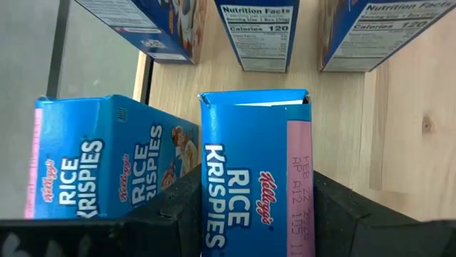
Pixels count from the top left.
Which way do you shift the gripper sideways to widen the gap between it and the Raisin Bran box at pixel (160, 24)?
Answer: right
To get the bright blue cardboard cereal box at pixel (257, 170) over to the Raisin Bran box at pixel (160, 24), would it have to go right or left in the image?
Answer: left
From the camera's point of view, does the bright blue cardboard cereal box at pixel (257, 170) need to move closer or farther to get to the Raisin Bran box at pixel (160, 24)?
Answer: farther
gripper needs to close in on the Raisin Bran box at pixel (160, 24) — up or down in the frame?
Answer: up
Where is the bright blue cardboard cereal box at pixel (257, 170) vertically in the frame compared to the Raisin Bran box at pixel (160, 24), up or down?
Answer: down
